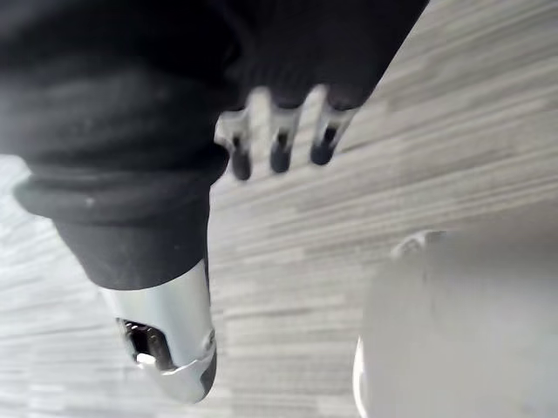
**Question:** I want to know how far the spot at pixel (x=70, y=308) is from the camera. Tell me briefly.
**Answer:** 1.016m from the camera.

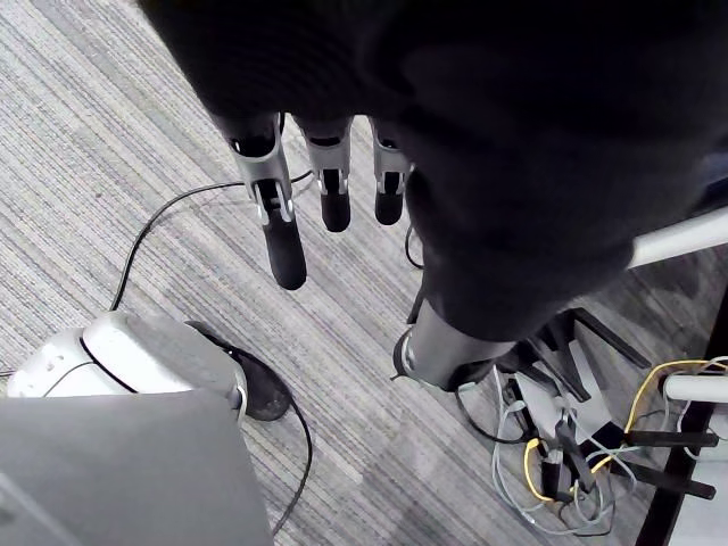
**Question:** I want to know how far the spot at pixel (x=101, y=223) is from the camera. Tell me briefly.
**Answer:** 0.495m from the camera.

